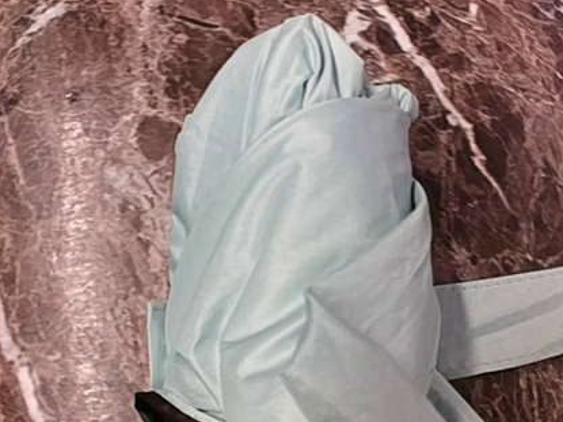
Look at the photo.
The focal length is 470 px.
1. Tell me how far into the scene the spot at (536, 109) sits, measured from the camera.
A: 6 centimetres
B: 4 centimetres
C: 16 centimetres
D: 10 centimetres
C
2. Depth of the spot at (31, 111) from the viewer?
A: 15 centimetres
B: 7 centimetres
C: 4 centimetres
A
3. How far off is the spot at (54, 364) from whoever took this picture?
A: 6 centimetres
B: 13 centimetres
B
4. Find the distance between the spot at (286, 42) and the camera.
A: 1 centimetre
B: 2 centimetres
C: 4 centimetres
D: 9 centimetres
D
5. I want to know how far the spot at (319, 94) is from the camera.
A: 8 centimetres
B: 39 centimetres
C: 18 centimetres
A
